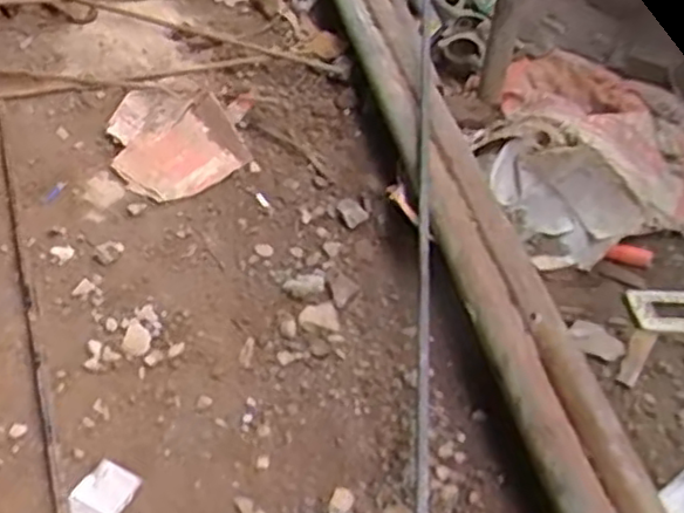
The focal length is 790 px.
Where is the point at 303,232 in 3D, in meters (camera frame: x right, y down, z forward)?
(-0.053, -0.033, 1.093)

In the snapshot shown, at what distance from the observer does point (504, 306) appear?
0.877 meters

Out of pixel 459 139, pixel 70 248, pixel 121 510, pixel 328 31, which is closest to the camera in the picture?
pixel 121 510

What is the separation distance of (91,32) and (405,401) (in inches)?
38.36

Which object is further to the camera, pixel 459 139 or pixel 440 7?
pixel 440 7

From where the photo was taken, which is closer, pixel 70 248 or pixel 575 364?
pixel 575 364

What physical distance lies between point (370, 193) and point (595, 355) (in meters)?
0.382

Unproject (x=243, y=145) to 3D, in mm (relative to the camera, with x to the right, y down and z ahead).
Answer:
(-155, -173, 1232)

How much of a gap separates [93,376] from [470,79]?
89.9cm

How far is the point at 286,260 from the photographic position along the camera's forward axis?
1042 millimetres

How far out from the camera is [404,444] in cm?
84.3

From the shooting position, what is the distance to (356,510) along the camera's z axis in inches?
30.54

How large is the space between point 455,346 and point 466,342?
19 millimetres

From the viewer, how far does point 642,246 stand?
1088mm

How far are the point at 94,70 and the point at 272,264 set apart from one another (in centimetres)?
61.0

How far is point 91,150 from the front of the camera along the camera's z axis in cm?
119.6

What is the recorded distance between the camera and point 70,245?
102.8cm

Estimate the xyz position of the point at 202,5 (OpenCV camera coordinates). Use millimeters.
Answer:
(-291, -523, 1639)

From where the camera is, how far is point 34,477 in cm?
77.9

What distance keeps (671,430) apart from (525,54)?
82.8 cm

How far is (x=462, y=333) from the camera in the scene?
92.7 cm

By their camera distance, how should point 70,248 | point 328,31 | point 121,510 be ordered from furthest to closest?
1. point 328,31
2. point 70,248
3. point 121,510

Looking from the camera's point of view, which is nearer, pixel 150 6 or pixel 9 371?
pixel 9 371
